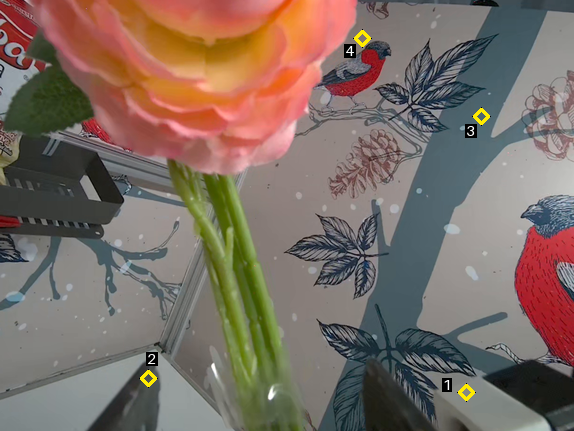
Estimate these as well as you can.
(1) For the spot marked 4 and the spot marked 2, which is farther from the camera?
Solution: the spot marked 4
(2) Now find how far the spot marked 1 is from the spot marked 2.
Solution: 11.5 cm
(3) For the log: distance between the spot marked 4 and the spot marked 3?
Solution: 30.5 cm
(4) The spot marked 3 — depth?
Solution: 62.0 cm
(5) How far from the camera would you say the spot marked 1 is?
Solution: 13.1 cm
